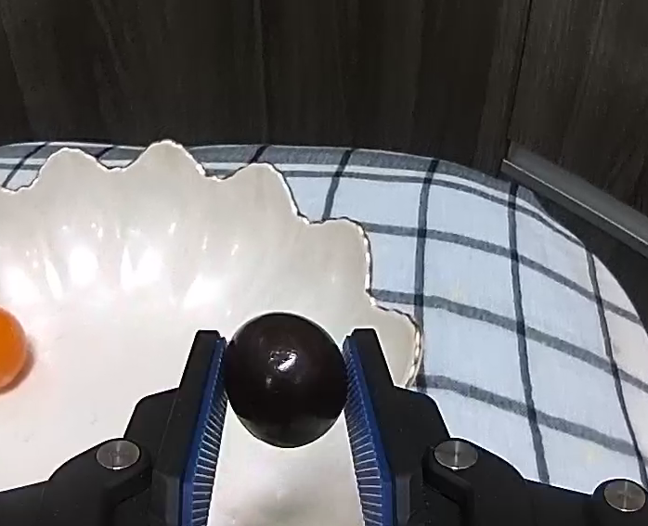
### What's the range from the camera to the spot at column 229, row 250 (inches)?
12

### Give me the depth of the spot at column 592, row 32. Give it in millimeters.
399

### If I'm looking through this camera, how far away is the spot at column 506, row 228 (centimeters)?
36

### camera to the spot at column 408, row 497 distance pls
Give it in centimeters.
7

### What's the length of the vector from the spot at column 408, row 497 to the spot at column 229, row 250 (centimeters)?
24

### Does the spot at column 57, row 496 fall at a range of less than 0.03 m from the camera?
No.

